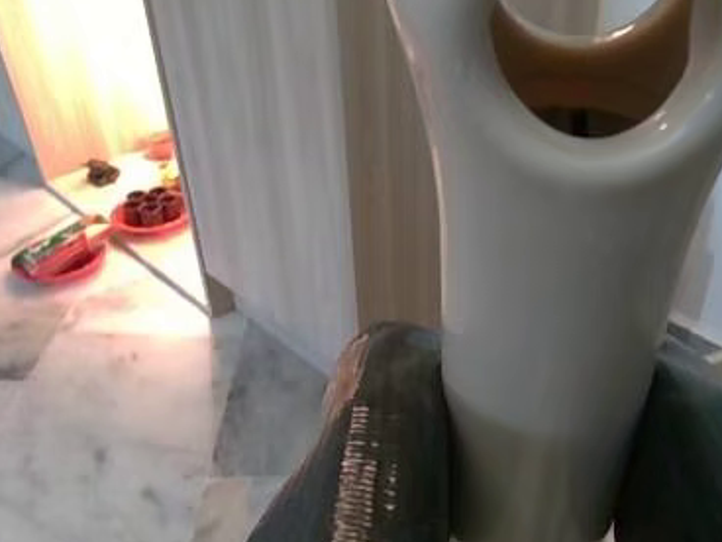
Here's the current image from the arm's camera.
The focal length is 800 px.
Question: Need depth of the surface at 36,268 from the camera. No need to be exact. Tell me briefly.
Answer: Roughly 1.44 m.

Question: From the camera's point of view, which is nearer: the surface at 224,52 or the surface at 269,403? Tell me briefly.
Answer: Closer: the surface at 224,52

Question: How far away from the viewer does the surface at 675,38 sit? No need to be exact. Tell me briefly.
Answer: Somewhere near 0.06 m.

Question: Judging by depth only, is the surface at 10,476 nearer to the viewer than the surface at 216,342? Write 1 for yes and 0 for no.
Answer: 1

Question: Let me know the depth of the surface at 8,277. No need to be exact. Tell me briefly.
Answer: Its depth is about 1.48 m.

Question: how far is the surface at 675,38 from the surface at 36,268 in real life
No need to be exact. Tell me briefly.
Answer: 1.49 m

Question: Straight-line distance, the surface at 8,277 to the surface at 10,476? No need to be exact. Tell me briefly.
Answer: Somewhere around 0.49 m.

